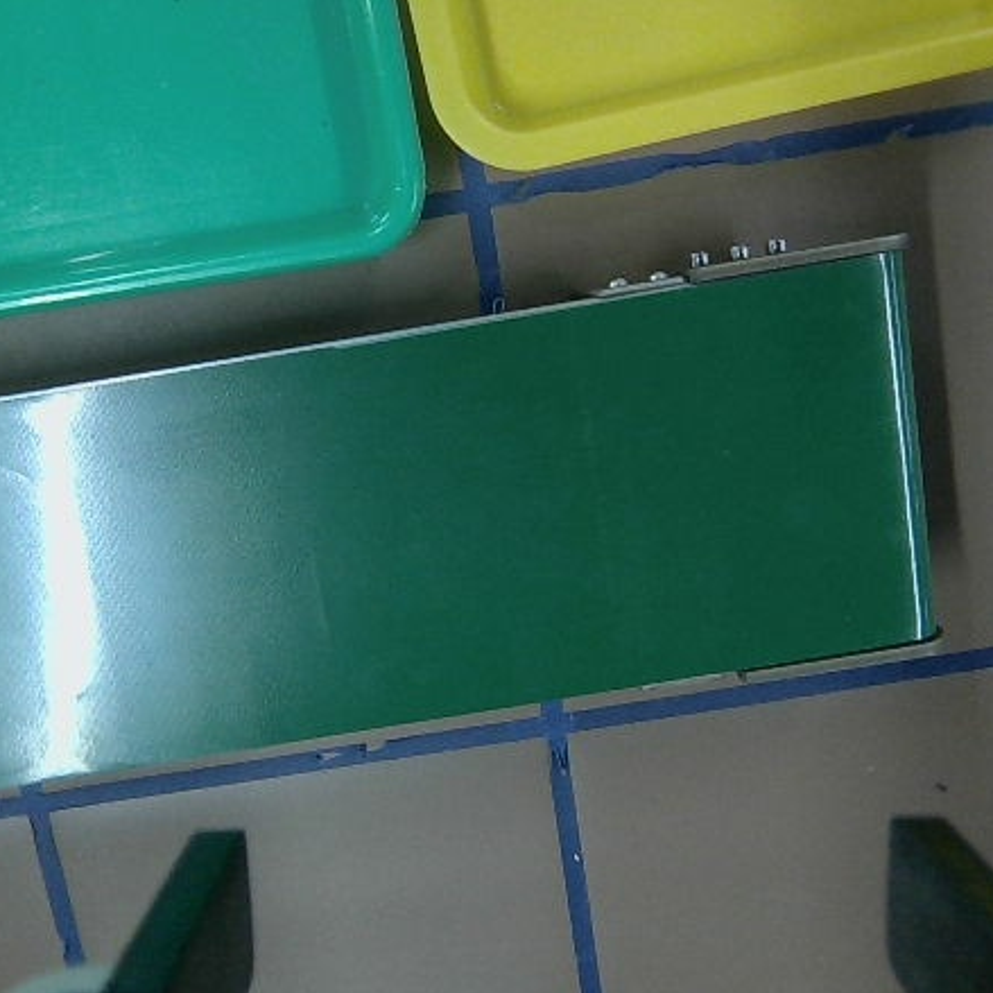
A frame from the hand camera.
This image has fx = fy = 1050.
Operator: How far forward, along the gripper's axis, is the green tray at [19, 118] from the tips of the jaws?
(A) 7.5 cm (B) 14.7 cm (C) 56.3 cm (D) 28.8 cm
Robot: (D)
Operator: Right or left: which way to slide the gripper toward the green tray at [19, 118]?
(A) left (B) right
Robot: (A)
